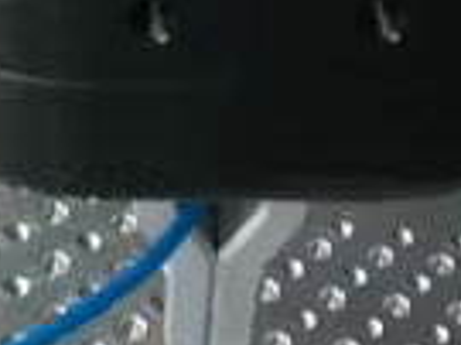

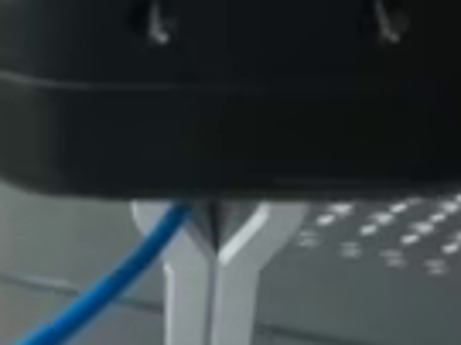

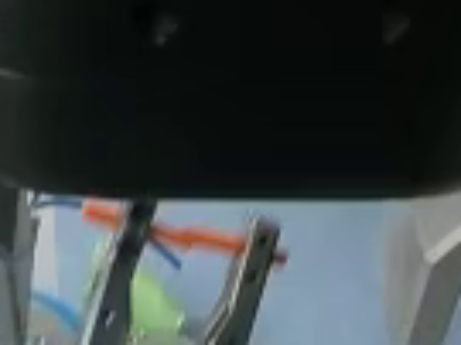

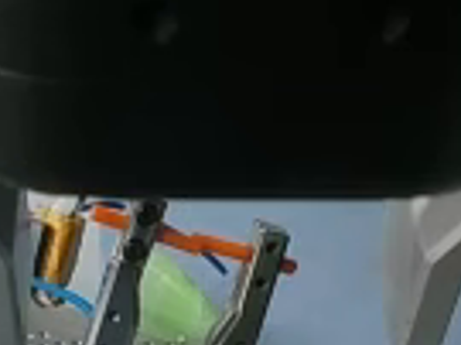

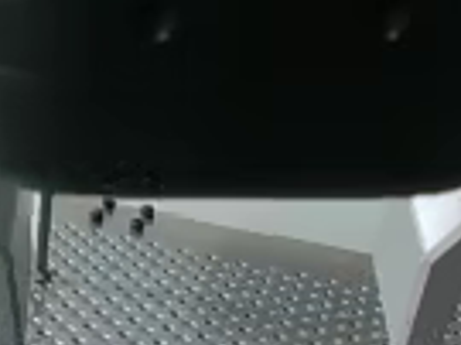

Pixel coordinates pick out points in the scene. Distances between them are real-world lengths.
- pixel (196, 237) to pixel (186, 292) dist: 98 millimeters.
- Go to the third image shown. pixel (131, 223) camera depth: 188 millimeters.
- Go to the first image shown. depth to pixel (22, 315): 257 millimeters.
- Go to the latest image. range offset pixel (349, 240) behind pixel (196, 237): 483 millimeters.
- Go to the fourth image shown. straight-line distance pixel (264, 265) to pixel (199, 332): 522 millimeters.
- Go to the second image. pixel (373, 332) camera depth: 384 millimeters.
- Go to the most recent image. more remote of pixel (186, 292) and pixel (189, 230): Pixel (189, 230).
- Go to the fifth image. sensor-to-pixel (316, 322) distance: 613 millimeters.
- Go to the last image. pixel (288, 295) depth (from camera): 648 millimeters.
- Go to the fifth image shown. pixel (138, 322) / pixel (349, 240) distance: 657 millimeters.
